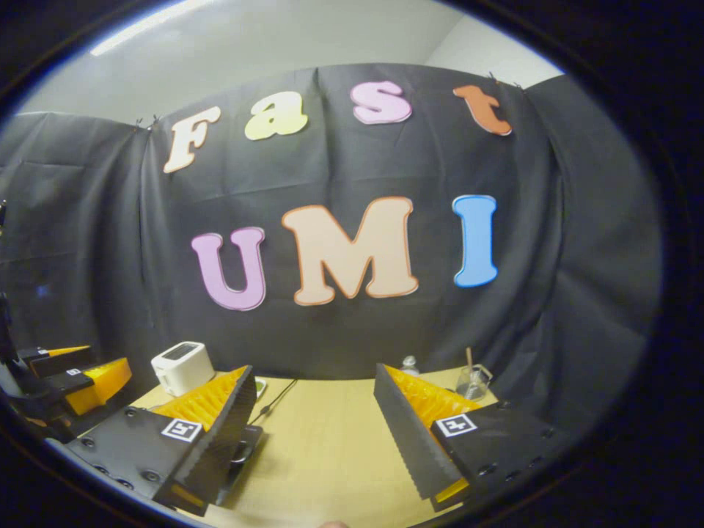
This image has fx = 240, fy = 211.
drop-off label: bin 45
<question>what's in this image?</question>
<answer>A fisheye view of a wooden table with a white boxy device and some small items, black and yellow gripper jaws in front, and colorful letters reading "Fast UMI" on a black curtain behind.</answer>
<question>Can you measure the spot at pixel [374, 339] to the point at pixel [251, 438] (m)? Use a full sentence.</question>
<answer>From the spot at pixel [374, 339] to the point at pixel [251, 438] it is 0.491 m.</answer>
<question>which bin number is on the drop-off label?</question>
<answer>bin 45</answer>
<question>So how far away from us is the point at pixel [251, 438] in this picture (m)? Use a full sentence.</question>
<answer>From the viewpoint of this photo, the point at pixel [251, 438] is 0.372 m away.</answer>
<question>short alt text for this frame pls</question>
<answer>Gripper jaws facing colorful letters on black cloth</answer>
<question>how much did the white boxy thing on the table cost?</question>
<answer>Can't tell its price from a photo.</answer>
